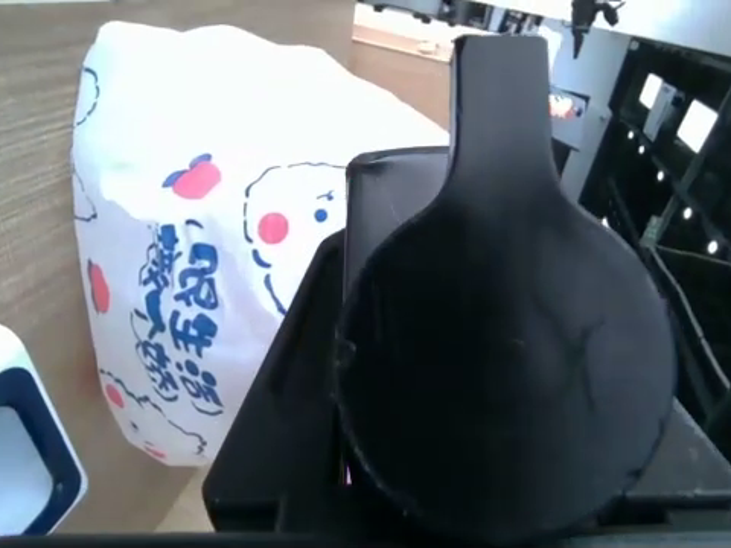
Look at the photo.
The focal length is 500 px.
sensor-to-surface at (130, 478) distance (cm): 44
nearest pick (the surface at (195, 108), the surface at (224, 201)): surface at (224, 201)
the surface at (121, 107) range from camera (cm): 25
camera range to the surface at (28, 98) (cm): 24
the surface at (5, 165) z distance from camera (cm): 24
the surface at (215, 399) depth from viewpoint (cm): 25
Distance (the surface at (224, 201), the surface at (195, 108)) (cm): 7
point-to-point distance the surface at (130, 478)–the surface at (215, 399) (cm): 26
